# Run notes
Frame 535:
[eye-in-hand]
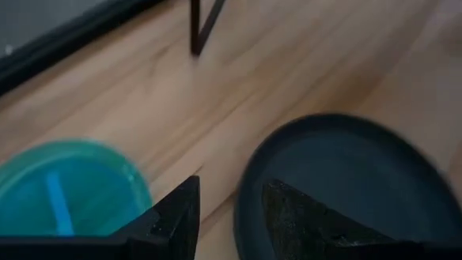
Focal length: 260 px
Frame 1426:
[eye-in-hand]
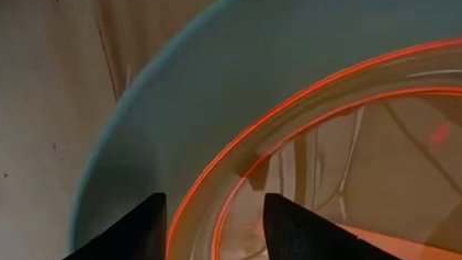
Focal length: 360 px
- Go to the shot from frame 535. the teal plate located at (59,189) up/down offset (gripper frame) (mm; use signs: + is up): -60
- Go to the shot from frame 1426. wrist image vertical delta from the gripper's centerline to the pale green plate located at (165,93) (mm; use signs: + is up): +35
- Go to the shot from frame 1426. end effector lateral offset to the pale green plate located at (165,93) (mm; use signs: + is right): -17
